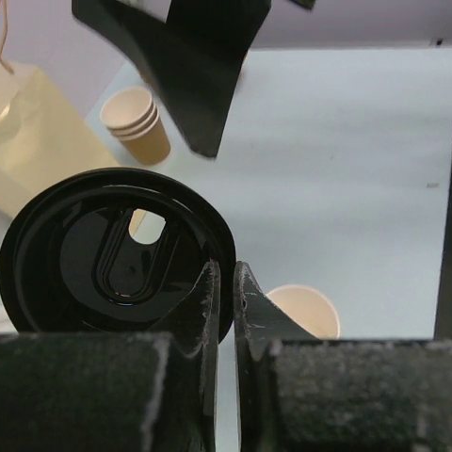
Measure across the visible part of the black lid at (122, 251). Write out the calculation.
True size ≈ 8.7 cm
Endpoints: (1, 247), (235, 255)
Apparent size = √((235 - 1)² + (255 - 247)²) = 234 px
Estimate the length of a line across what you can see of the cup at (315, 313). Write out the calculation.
True size ≈ 7.4 cm
Endpoints: (283, 286), (339, 333)
Apparent size = √((339 - 283)² + (333 - 286)²) = 73 px
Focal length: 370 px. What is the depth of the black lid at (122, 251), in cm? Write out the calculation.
Depth = focal length × true size / apparent size = 370 × 8.7 / 234 = 13.8 cm
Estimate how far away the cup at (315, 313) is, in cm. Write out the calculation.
Depth = focal length × true size / apparent size = 370 × 7.4 / 73 = 37.5 cm
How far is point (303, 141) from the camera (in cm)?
60.1
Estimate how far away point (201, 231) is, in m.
0.146
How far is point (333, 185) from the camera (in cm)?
54.3
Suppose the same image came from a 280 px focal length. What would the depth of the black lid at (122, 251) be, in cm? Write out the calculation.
Depth = focal length × true size / apparent size = 280 × 8.7 / 234 = 10.4 cm
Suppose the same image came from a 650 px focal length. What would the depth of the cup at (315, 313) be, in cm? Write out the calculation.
Depth = focal length × true size / apparent size = 650 × 7.4 / 73 = 65.9 cm
